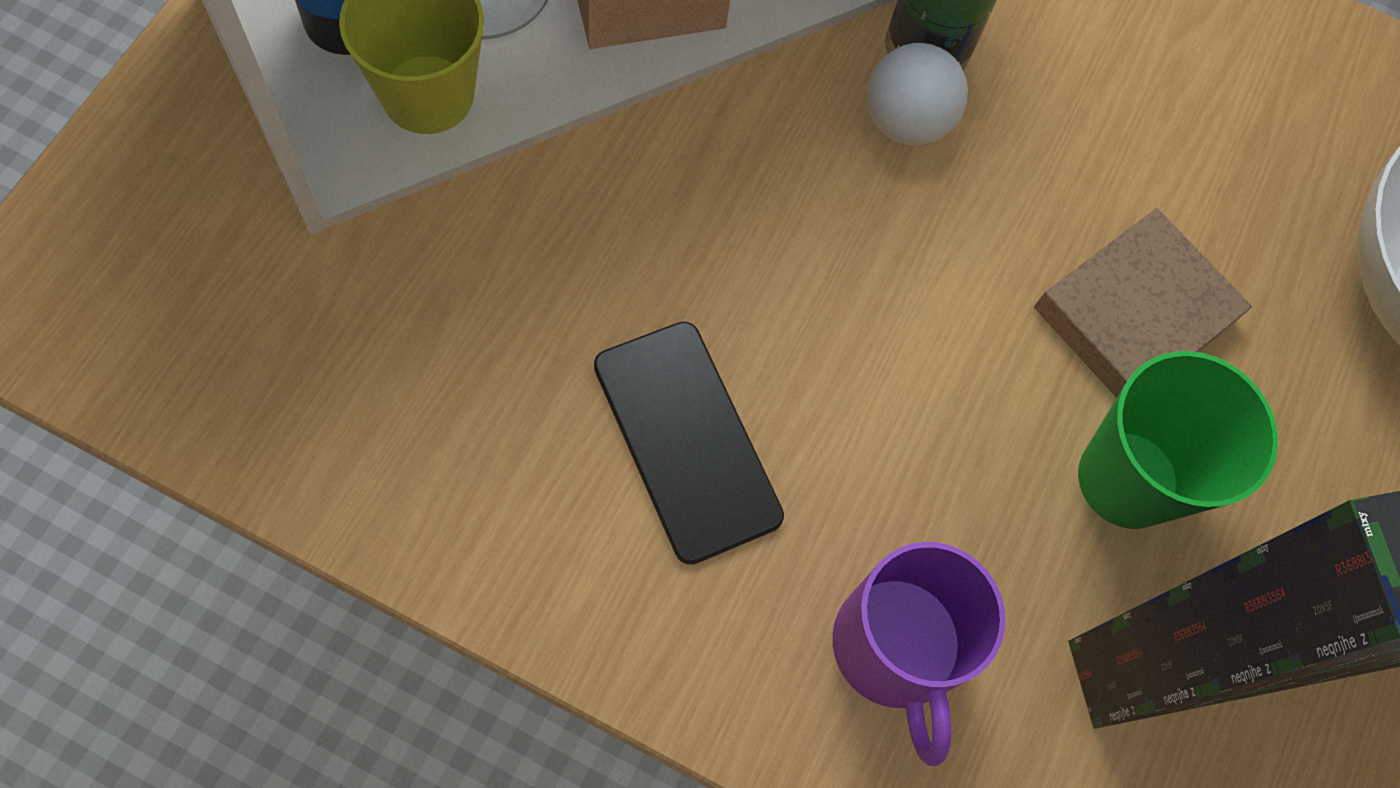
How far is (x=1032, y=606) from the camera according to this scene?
0.792 metres

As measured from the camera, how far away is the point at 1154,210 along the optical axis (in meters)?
0.866

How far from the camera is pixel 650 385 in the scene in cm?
81.4

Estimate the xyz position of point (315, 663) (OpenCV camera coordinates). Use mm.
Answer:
(-480, 336, 1629)

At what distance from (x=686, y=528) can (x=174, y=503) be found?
3.692 ft

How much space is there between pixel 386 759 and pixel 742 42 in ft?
3.481

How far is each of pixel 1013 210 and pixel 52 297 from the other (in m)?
0.624

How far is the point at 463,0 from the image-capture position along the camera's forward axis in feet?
2.685

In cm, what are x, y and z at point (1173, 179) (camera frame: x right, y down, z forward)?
(32.8, -14.9, 90.5)

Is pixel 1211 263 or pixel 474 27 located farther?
pixel 1211 263

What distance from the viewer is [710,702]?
2.485 ft

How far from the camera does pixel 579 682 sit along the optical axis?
0.756 metres

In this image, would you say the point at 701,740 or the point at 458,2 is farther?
the point at 458,2

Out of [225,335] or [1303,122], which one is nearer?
[225,335]

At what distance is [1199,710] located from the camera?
777 millimetres

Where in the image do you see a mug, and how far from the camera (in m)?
(921, 634), 0.777 m

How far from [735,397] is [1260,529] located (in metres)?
0.340

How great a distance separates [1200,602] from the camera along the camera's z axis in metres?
0.617
